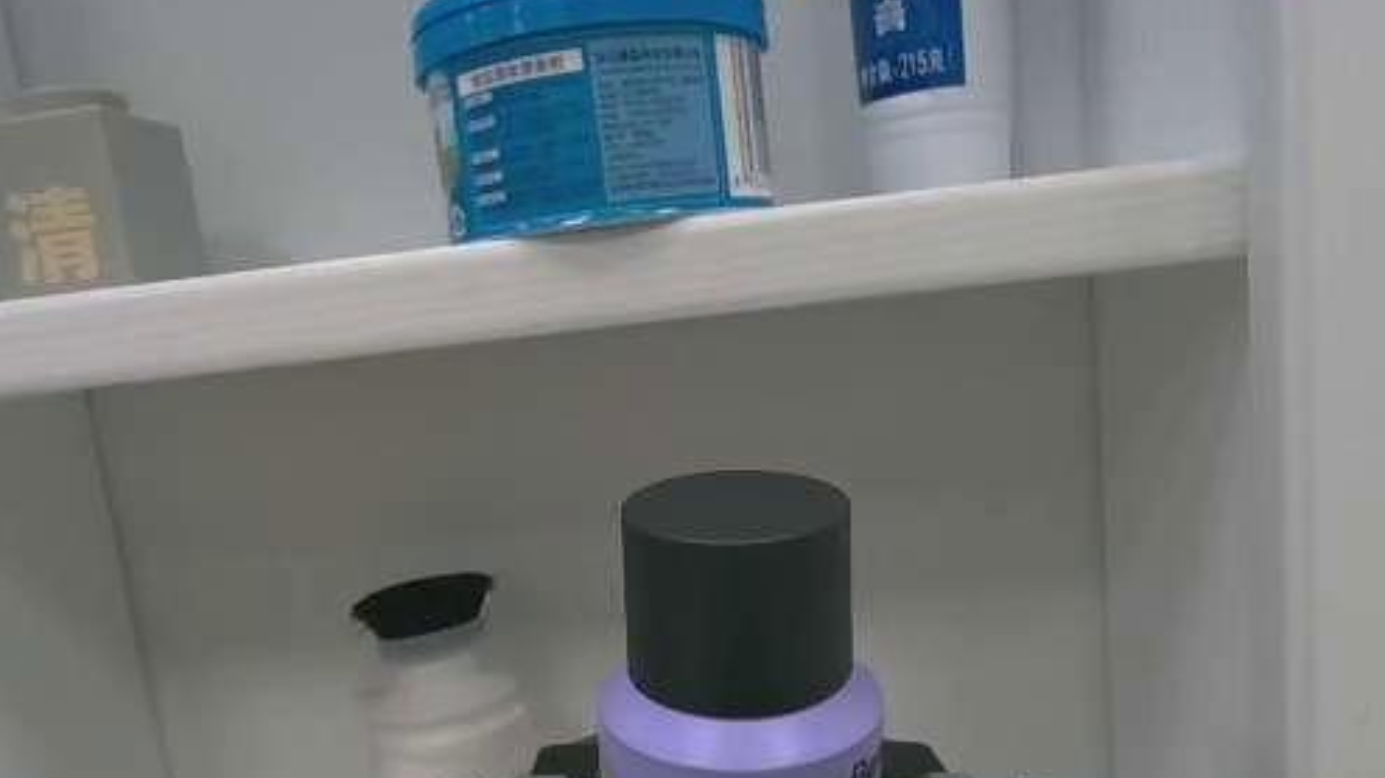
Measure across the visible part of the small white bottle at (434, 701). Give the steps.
Physical span ≈ 4.1 cm
Opposite edges: (366, 714), (520, 686)
Span in the image = √((520 - 366)² + (714 - 686)²) = 157 px
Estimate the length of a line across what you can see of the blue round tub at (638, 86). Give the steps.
Physical span ≈ 6.1 cm
Opposite edges: (432, 112), (762, 71)
Span in the image = √((762 - 432)² + (112 - 71)²) = 333 px
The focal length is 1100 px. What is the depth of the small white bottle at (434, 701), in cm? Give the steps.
Distance from the camera = focal length × physical span / span in the image = 1100 × 4.1 / 157 = 28.7 cm
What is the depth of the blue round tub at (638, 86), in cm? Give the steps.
Distance from the camera = focal length × physical span / span in the image = 1100 × 6.1 / 333 = 20.2 cm
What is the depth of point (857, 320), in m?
0.276
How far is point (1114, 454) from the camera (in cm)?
26.7
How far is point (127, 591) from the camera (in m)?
0.292
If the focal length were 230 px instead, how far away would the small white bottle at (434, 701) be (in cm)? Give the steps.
Distance from the camera = focal length × physical span / span in the image = 230 × 4.1 / 157 = 6.0 cm
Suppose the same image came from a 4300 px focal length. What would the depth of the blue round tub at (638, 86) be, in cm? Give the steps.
Distance from the camera = focal length × physical span / span in the image = 4300 × 6.1 / 333 = 78.8 cm
